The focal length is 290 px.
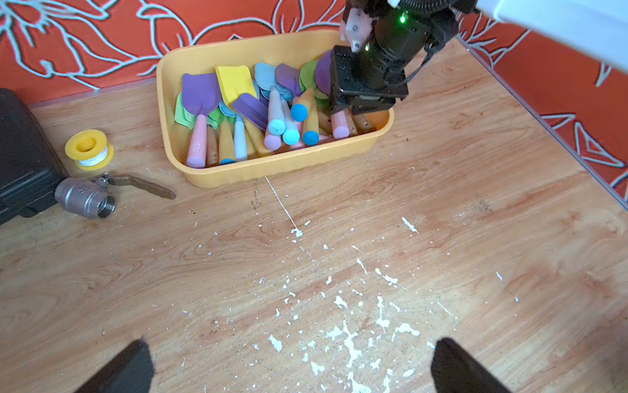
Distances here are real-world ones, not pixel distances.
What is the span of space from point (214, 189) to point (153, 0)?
1.024 feet

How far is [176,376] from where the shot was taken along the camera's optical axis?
32.9cm

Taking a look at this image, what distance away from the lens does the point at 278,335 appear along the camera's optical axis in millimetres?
368

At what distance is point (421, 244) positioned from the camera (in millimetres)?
457

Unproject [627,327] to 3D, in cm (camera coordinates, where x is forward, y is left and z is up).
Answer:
(44.7, -43.0, -16.9)

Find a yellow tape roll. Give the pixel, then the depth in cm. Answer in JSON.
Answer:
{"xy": [88, 147], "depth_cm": 43.0}

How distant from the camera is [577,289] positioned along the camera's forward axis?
46.3 cm

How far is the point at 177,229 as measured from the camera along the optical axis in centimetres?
40.5

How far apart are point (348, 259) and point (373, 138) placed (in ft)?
0.567

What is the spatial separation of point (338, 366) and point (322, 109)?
36.4 cm

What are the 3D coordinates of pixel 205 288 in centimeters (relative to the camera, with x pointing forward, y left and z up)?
(37.7, 14.5, -11.3)

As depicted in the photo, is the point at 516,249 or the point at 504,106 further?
the point at 504,106

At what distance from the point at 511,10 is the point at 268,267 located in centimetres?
35.7

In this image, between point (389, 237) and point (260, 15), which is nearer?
point (389, 237)

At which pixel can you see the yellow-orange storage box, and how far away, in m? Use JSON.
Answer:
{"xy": [274, 164], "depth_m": 0.426}

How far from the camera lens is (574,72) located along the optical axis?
0.627m

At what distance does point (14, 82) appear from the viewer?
0.439m

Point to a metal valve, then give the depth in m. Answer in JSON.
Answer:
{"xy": [85, 198], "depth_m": 0.360}

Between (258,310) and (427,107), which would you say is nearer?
(258,310)

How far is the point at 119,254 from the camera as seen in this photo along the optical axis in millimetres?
377
